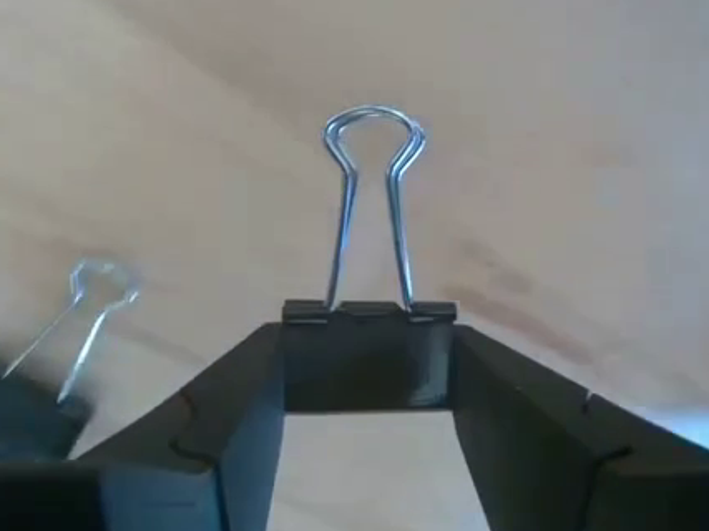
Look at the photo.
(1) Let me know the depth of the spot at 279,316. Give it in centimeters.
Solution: 14.7
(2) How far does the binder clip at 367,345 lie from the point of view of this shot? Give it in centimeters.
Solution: 9.7
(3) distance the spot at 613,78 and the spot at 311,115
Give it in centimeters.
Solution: 8.7
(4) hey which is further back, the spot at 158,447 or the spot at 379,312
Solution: spot at 379,312
